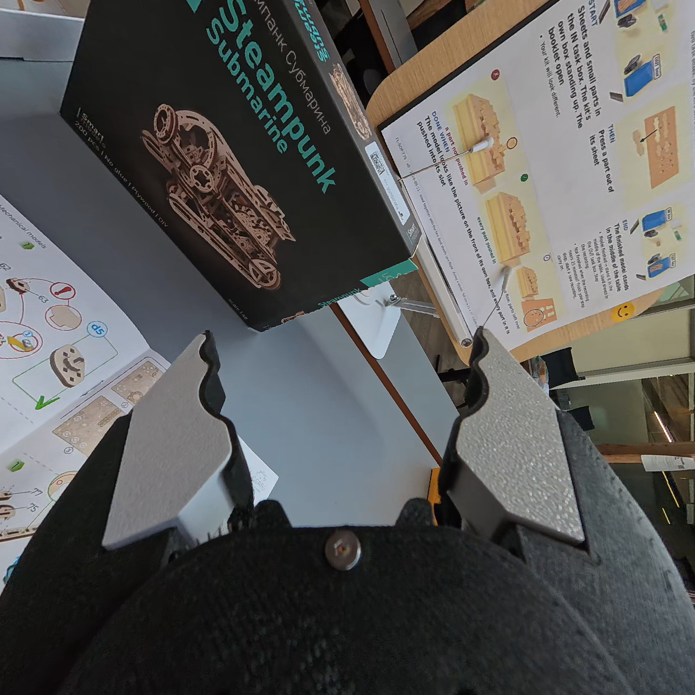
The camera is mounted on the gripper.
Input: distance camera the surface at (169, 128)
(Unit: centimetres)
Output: 17.3cm.
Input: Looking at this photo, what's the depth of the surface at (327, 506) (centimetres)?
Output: 30.2cm.
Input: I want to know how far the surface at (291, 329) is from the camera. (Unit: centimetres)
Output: 31.8cm.
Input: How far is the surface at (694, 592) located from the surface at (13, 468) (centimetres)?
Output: 796.2cm.
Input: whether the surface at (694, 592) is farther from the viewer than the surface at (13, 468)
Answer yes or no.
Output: Yes.
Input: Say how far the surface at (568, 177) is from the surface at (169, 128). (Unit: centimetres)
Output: 32.9cm.
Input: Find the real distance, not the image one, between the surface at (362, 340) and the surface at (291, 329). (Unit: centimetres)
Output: 13.2cm.
